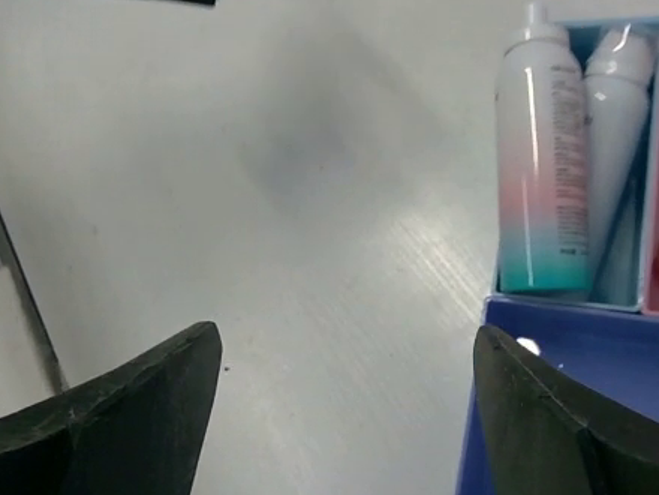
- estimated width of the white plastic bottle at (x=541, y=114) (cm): 4.3
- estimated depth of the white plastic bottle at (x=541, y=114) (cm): 29.1
